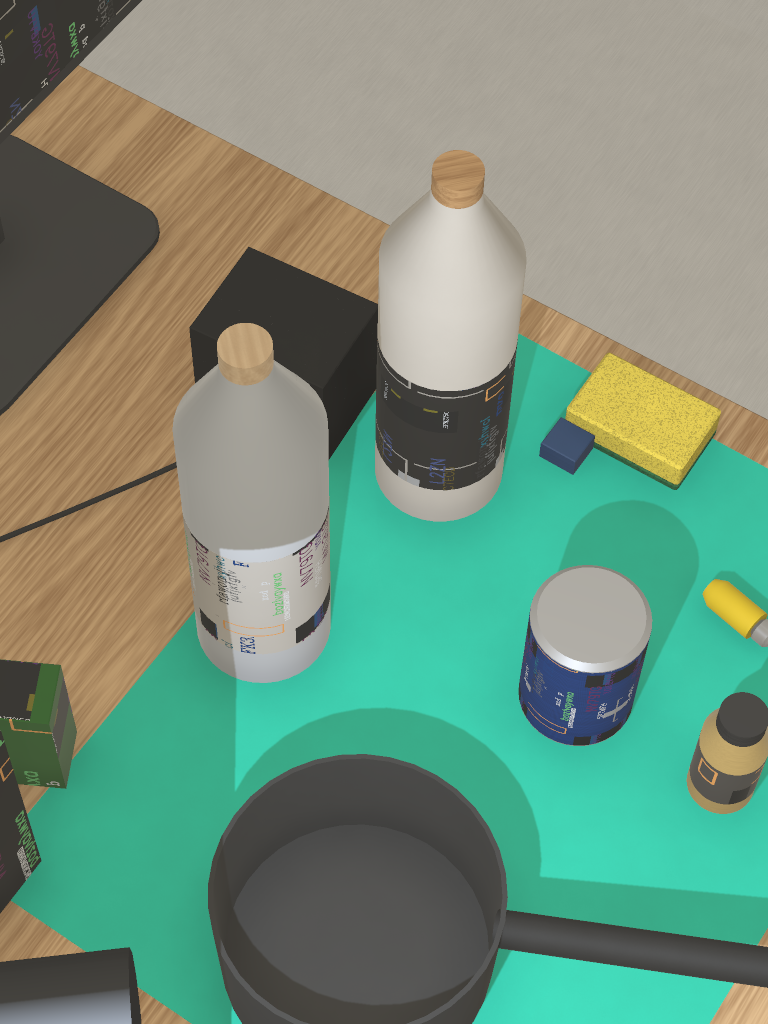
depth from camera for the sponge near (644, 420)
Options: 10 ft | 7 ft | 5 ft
5 ft
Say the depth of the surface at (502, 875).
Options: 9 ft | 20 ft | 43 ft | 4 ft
4 ft
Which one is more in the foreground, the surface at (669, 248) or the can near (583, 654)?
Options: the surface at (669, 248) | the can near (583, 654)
the can near (583, 654)
